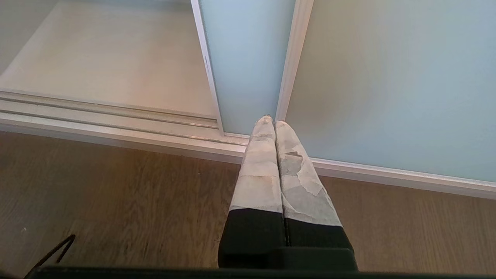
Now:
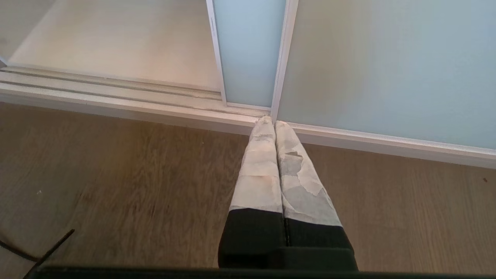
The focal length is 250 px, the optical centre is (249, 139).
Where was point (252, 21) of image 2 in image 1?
[249, 60]
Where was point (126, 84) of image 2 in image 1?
[118, 111]
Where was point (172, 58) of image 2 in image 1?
[167, 82]
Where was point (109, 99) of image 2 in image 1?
[99, 128]
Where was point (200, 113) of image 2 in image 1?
[195, 143]
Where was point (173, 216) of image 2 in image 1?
[166, 256]
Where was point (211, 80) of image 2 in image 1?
[207, 106]
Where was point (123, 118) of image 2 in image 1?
[115, 146]
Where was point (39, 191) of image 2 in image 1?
[24, 228]
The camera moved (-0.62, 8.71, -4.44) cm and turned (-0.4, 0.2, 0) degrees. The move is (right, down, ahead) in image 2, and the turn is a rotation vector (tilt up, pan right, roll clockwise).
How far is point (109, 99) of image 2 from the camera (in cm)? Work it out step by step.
Match in image 1: (99, 128)
Lens distortion: small
With the camera's turn undone = (99, 128) rotated by (0.4, -0.2, 0) degrees = (98, 126)
Disparity in y = 126 - 99 = 27 px
Pixels from centre = 126 - 139 = -13 px
Depth = (focal length · move down - pixels from centre · move ahead) / disparity = (250 · 8.71 - (-13) · (-4.44)) / 27 = (2177.5 - 57.72) / 27 = 2119.78 / 27 = 78.5 cm
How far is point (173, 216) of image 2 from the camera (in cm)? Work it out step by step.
Match in image 1: (166, 256)
Lens distortion: small
With the camera's turn undone = (166, 256) rotated by (0.4, -0.2, 0) degrees = (165, 254)
Disparity in y = 254 - 216 = 38 px
Pixels from centre = 254 - 139 = 115 px
Depth = (focal length · move down - pixels from centre · move ahead) / disparity = (250 · 8.71 - 115 · (-4.44)) / 38 = (2177.5 - (-510.6)) / 38 = 2688.1 / 38 = 70.7 cm
